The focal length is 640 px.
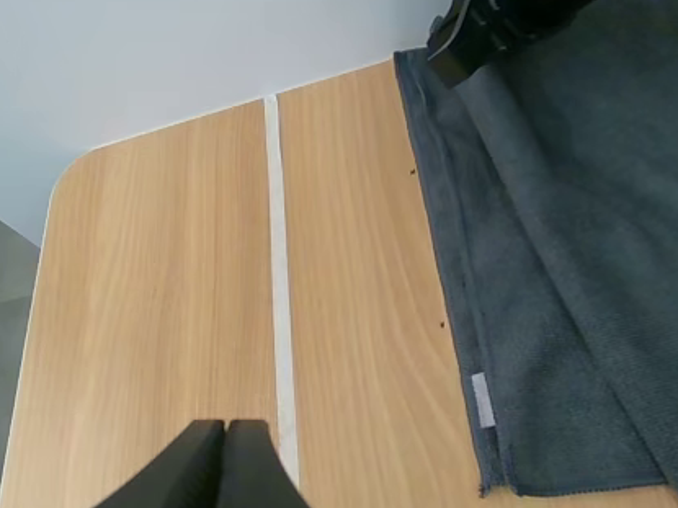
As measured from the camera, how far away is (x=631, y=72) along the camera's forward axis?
0.443 metres

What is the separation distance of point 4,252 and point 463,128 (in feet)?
4.617

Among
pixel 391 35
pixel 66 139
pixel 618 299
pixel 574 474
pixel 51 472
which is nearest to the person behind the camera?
pixel 574 474

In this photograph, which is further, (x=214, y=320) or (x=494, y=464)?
(x=214, y=320)

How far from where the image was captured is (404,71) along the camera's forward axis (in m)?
0.507

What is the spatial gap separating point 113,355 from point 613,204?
355mm

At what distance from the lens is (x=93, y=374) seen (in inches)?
17.79

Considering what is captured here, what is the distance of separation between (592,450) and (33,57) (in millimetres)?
471

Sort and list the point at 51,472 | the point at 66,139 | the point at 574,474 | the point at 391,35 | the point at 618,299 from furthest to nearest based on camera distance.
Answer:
the point at 66,139
the point at 391,35
the point at 51,472
the point at 618,299
the point at 574,474

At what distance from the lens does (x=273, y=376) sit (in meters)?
0.411

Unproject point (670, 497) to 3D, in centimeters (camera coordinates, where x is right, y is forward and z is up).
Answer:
(16.4, 31.9, -12.1)

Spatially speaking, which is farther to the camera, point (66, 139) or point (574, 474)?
point (66, 139)

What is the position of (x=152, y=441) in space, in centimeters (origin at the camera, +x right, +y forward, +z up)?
(-12.5, 41.2, -12.6)

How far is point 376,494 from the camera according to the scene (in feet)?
1.170

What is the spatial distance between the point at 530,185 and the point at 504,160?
1.06 inches

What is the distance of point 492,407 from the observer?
0.362 meters

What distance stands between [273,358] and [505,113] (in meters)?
0.233

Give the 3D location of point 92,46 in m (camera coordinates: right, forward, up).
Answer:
(-0.189, 0.479, 0.159)

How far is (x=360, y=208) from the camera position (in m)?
0.458

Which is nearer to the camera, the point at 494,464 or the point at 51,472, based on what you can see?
the point at 494,464

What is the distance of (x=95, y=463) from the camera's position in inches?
16.39

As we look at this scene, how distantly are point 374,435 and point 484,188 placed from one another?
7.05 inches

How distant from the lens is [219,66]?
510 mm
